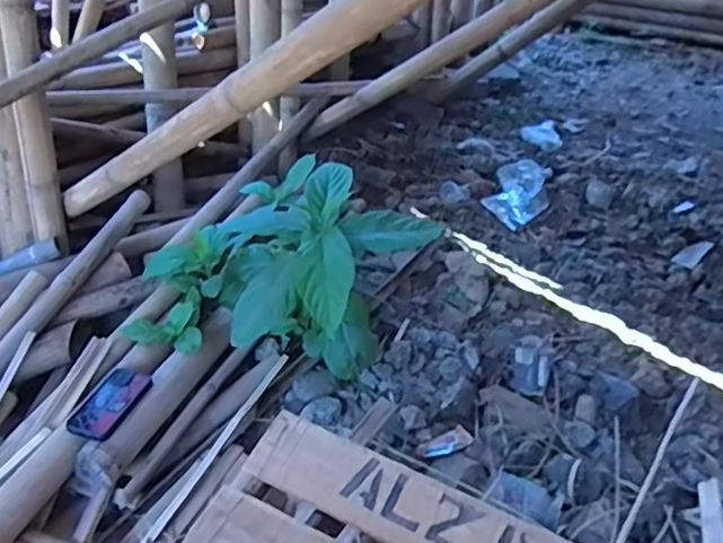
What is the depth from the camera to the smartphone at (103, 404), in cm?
113.8
